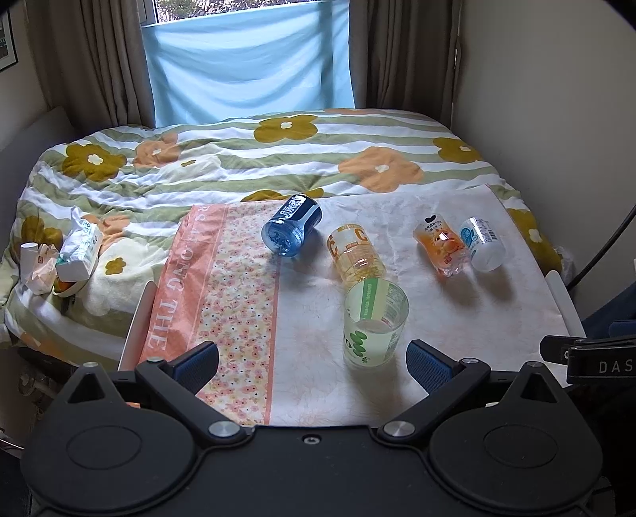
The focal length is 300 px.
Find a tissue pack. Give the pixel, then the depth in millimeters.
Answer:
[78, 250], 600 millimeters

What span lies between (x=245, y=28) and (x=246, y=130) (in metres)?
0.667

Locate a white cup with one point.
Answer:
(482, 244)

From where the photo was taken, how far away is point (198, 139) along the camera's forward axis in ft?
3.546

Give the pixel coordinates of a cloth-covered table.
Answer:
[318, 382]

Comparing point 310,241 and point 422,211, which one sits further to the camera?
point 422,211

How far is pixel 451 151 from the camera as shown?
3.279 feet

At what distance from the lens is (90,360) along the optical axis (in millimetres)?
621

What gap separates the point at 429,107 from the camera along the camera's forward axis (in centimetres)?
134.6

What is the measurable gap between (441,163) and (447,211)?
1.834 feet

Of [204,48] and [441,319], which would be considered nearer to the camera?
[441,319]

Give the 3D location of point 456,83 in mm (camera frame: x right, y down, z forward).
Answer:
(751, -1007, 1170)

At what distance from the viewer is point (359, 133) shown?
107.5 centimetres

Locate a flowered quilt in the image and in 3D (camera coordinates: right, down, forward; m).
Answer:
[278,158], at (-0.118, -0.413, 0.984)

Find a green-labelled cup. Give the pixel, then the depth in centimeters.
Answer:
[374,326], 26.7 centimeters

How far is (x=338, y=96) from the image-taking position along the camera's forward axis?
1.470 metres

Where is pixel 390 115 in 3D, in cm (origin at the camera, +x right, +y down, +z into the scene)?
(37.1, -76.2, 122.4)

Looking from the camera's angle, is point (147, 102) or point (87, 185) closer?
point (87, 185)

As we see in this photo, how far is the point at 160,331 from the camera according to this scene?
1.206 feet

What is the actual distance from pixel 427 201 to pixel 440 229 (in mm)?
154

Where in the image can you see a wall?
(557, 99)

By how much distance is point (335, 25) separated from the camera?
1.129 metres

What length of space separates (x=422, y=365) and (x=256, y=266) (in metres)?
0.353
